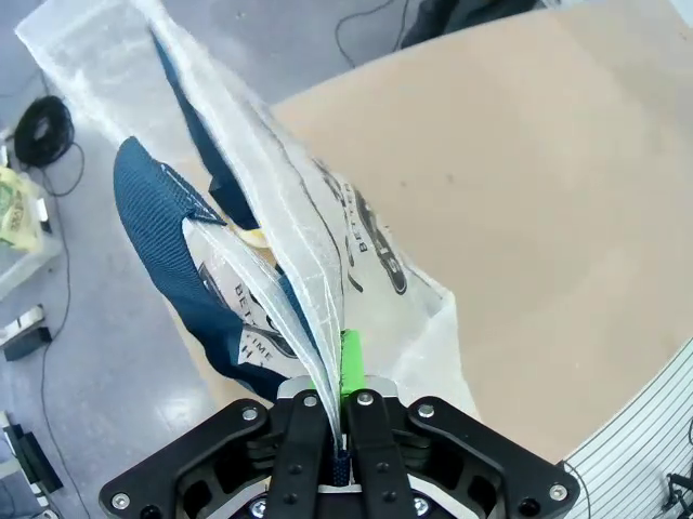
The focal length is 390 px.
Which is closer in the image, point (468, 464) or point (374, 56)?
point (468, 464)

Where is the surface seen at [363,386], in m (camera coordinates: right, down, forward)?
(0.005, 0.037, 0.116)

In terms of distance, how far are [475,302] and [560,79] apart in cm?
37.2

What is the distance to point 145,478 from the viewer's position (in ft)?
0.24

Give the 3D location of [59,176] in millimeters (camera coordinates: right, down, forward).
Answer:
(-1274, -389, 1381)

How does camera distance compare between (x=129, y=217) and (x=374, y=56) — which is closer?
(x=129, y=217)

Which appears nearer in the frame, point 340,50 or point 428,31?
point 428,31

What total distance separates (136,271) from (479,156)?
132.2 cm

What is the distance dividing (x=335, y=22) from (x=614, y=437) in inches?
68.20

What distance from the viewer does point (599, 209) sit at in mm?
466

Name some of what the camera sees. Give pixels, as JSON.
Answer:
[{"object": "bag", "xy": [324, 231]}]

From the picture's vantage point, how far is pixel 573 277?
1.492 feet

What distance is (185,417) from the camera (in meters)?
1.30

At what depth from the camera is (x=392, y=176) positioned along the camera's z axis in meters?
0.46

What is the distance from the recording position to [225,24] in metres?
1.46

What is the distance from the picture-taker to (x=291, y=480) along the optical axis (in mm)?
77

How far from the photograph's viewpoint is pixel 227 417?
0.322 ft

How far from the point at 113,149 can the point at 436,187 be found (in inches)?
58.39
